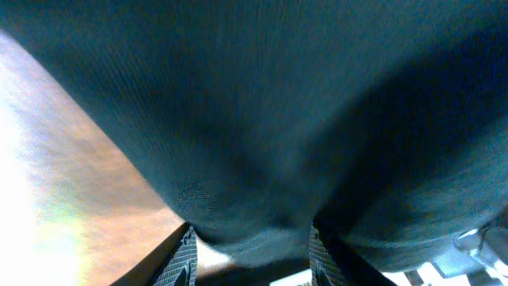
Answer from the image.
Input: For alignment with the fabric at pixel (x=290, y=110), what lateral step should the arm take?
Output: right: 0.4 inches
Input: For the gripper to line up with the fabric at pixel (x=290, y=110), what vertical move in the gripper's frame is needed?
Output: up: 1.9 inches
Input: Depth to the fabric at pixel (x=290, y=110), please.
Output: approximately 2.9 inches
